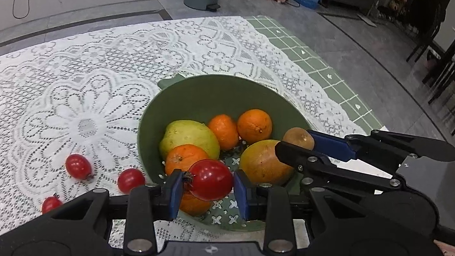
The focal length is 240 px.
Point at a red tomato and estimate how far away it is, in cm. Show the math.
Position in the image: (211, 179)
Endpoints: (210, 159), (210, 201)
Span in pixels = 201 − 159 = 42 px
Actual span ≈ 2.6 cm
Distance = focal length × actual span ÷ span in pixels = 240 × 2.6 ÷ 42 = 14.9 cm
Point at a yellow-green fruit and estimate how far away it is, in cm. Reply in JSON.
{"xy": [189, 137], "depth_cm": 25.8}
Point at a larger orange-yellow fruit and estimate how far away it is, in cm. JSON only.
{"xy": [263, 161], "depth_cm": 26.0}
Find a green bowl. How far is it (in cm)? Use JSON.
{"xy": [210, 93], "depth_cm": 30.7}
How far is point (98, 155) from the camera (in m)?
0.284
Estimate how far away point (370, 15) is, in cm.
279.1
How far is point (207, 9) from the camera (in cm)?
157.8
